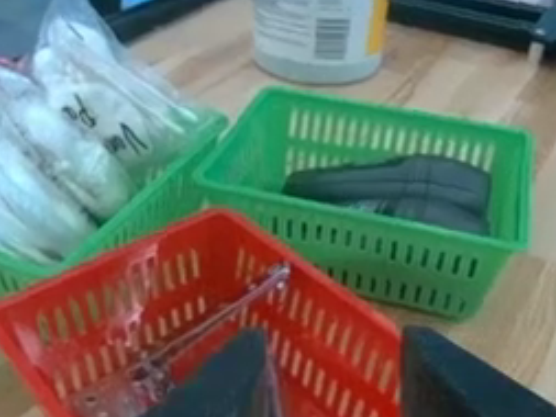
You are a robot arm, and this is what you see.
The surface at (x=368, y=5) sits 539 millimeters from the camera.
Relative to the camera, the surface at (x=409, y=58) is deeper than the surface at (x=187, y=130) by 250 millimeters.
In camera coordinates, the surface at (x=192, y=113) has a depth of 361 millimeters.
